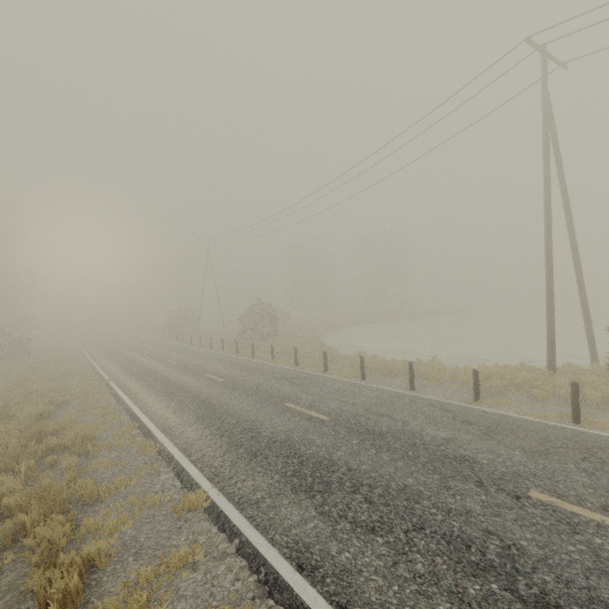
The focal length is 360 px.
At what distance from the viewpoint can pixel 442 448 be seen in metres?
7.29

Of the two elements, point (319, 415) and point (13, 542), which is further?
point (319, 415)

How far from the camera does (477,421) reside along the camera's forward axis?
8713 mm

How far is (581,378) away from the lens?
11.6 metres

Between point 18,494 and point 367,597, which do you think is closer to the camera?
point 367,597

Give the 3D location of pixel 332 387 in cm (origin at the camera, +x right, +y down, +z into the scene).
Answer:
(105, 311, 1327)

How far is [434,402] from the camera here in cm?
1064

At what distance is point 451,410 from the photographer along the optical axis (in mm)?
9743

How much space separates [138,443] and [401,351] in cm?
1721

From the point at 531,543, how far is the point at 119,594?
5.30m

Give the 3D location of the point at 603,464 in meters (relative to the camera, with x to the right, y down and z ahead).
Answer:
(5.33, 2.87, 6.11)

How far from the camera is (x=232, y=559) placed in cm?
509

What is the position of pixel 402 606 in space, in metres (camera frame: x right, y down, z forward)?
(1.07, 3.28, 3.82)

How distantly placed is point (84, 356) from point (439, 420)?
105ft

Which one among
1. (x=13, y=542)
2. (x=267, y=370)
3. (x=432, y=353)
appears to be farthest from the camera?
(x=432, y=353)

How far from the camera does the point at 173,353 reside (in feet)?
88.4

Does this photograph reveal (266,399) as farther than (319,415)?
Yes

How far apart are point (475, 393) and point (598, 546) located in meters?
6.67

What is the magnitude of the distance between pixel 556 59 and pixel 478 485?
15726mm

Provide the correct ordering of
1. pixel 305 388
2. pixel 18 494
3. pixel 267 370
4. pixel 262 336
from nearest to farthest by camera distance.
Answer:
pixel 18 494, pixel 305 388, pixel 267 370, pixel 262 336

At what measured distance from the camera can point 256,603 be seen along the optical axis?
170 inches

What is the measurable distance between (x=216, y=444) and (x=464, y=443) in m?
5.74
